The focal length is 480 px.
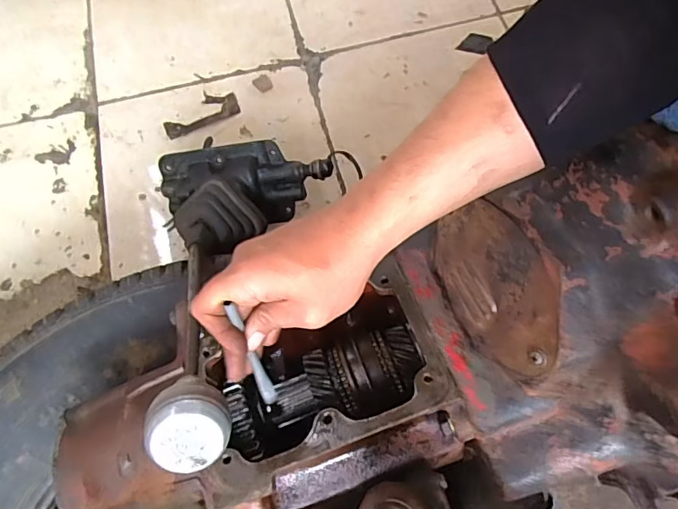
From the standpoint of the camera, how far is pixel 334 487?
399 mm

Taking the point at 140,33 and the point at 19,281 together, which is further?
the point at 140,33

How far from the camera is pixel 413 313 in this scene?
1.354 feet

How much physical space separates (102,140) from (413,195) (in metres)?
0.719

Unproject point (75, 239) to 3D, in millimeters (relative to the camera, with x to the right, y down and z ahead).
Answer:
(-423, -23, 778)

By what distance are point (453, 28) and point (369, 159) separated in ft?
1.143

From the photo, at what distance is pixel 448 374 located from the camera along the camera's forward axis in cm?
38.2

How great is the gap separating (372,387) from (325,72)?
676 millimetres

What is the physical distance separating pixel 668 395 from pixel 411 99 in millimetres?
716

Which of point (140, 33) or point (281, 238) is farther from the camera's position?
point (140, 33)

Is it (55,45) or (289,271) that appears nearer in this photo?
(289,271)

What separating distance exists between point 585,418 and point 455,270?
0.483 ft

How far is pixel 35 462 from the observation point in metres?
0.497

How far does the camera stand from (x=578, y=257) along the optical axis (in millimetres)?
331

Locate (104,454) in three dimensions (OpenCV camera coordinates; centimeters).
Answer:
(-19.1, 16.3, 39.5)

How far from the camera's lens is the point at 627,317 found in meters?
0.315

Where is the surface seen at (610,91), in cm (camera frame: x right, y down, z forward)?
(15.6, -9.4, 27.9)

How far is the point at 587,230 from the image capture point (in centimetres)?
32.6

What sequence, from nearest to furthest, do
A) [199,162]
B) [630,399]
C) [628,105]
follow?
[628,105] < [630,399] < [199,162]

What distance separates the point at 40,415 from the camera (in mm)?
500

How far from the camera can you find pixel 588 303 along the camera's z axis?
324 millimetres

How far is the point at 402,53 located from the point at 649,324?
77.4cm

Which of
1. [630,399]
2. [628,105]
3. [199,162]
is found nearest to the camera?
[628,105]
